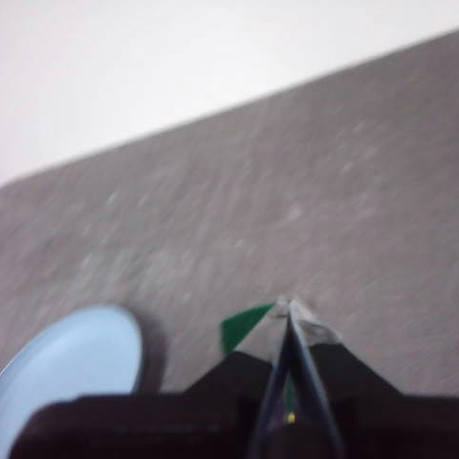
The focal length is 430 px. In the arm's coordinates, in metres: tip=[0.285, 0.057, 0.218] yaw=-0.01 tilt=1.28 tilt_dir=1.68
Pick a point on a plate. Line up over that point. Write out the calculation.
Plate: pixel (66, 368)
Where the gripper would land: below the picture
Gap right in the picture ≈ -0.328 m
Gap up in the picture ≈ 0.175 m
Picture right, in the arm's axes = (cos(yaw), sin(yaw)) = (cos(-0.01), sin(-0.01)) = (1.000, -0.010)
Picture up, in the arm's axes = (-sin(yaw), cos(yaw)) = (0.010, 1.000)
Move = gap right × picture right + gap up × picture up = -0.328 × (1.000, -0.010) + 0.175 × (0.010, 1.000) = (-0.326, 0.178) m
Goal = tip + move = (0.285, 0.057) + (-0.326, 0.178) = (-0.041, 0.235) m
Length of the move = √((-0.326)² + 0.178²) = 0.371 m
Already lined up (within 0.02 m)? 0.371 ≥ 0.02, so no
